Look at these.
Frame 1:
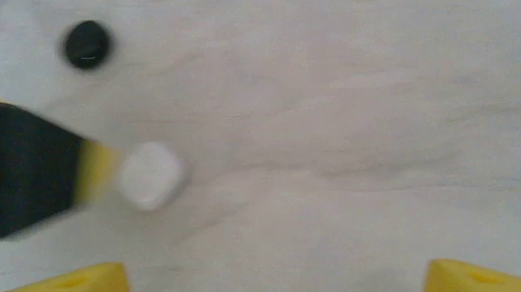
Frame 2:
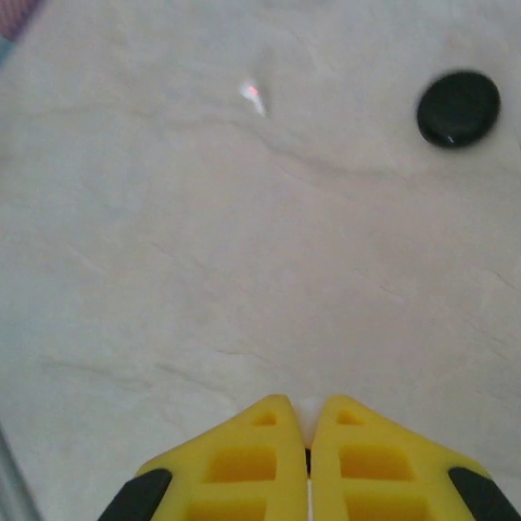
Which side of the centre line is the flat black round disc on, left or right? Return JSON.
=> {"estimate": "right"}
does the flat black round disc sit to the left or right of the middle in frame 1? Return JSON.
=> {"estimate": "left"}
